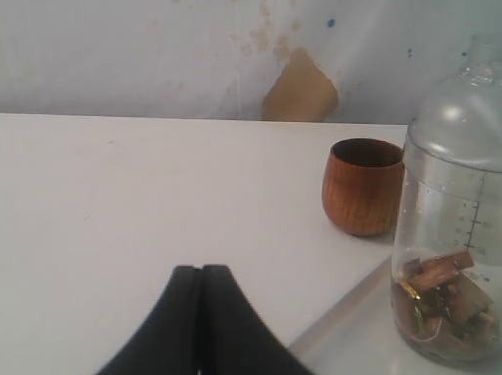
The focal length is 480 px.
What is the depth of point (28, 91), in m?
0.764
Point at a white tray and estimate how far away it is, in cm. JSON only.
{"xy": [351, 361], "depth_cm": 33.0}
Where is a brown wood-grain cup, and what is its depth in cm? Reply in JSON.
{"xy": [364, 186], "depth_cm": 42.6}
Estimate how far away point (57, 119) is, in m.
0.750
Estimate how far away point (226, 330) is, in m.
0.085
